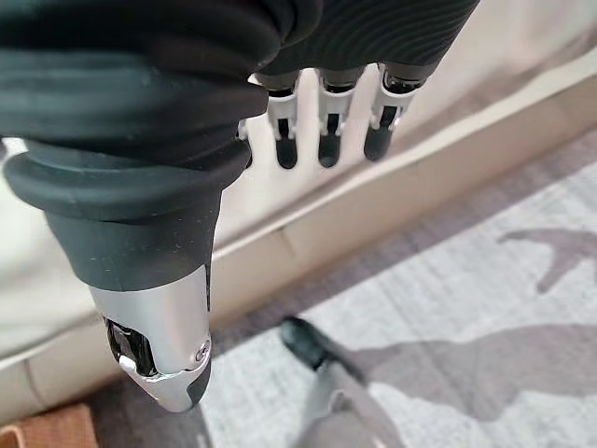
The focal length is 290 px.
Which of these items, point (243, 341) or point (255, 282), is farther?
point (243, 341)

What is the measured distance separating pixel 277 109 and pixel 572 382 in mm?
731

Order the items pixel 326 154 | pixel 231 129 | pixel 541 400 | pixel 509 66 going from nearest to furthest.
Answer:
pixel 231 129 < pixel 326 154 < pixel 509 66 < pixel 541 400

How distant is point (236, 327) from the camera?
0.637m

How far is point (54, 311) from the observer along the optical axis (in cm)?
35.8

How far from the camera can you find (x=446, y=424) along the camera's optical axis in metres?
0.531

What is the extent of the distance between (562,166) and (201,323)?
857 millimetres

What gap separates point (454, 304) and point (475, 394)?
163 millimetres

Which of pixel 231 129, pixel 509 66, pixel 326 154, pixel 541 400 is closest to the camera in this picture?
pixel 231 129

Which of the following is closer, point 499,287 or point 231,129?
point 231,129

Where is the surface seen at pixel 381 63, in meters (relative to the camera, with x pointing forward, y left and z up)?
(0.105, -0.035, 0.062)

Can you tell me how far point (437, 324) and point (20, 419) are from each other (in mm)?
713

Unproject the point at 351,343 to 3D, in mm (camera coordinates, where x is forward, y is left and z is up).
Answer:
(596, -137, -216)

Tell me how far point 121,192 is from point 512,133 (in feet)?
1.687

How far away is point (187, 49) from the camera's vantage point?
4.3 centimetres

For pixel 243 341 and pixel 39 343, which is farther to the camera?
pixel 243 341

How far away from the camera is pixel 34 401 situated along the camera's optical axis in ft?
1.369

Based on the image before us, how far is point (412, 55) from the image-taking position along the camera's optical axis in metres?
0.098

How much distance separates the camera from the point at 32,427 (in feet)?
1.307

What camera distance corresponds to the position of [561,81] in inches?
15.68

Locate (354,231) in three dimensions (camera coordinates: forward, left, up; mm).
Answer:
(408, -99, 9)

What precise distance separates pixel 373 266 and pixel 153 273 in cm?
61.5

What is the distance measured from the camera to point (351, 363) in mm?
585
